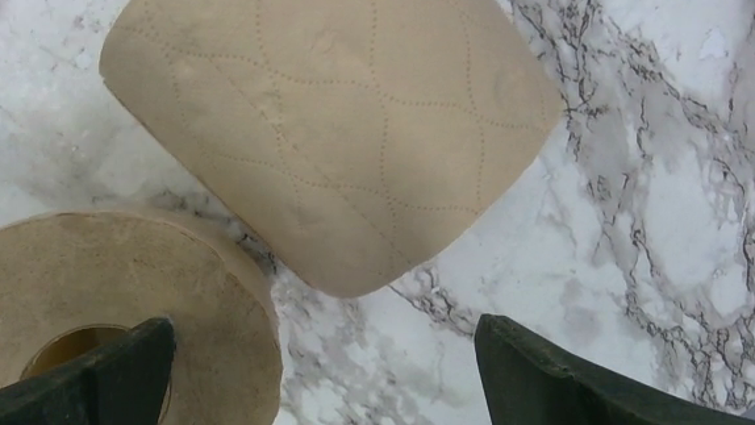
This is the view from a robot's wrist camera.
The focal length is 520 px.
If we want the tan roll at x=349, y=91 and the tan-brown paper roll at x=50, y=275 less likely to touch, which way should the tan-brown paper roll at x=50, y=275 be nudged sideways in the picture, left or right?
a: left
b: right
a
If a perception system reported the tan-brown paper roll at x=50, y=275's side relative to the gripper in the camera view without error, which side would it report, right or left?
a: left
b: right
a
